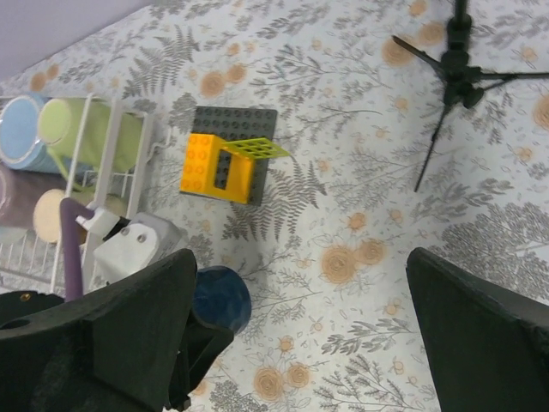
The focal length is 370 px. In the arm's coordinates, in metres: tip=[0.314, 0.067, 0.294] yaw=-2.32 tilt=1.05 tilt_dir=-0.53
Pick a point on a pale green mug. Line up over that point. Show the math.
Pale green mug: at (60, 116)
Spot straight below the gripper: (397, 258)
Gap right in the picture ≈ -0.351 m
Gap up in the picture ≈ 0.163 m
Picture right, in the arm's axes = (cos(yaw), sin(yaw)) = (cos(-2.32), sin(-2.32)) = (-0.681, -0.732)
Picture up, in the arm's axes = (-sin(yaw), cos(yaw)) = (0.732, -0.681)
Move = gap right × picture right + gap up × picture up = -0.351 × (-0.681, -0.732) + 0.163 × (0.732, -0.681) = (0.358, 0.146) m
Target = tip + move = (0.314, 0.067) + (0.358, 0.146) = (0.672, 0.213) m
Distance to move = √(0.358² + 0.146²) = 0.387 m
Lined up already (within 0.02 m)? 0.387 ≥ 0.02, so no
